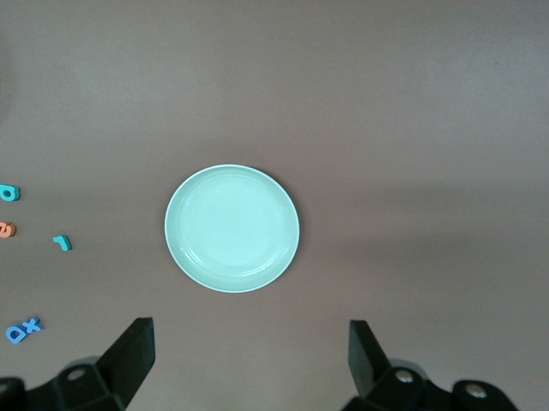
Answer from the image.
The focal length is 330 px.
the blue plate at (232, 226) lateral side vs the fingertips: left
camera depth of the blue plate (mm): 507
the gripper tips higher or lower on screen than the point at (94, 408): higher
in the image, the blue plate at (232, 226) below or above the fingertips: above
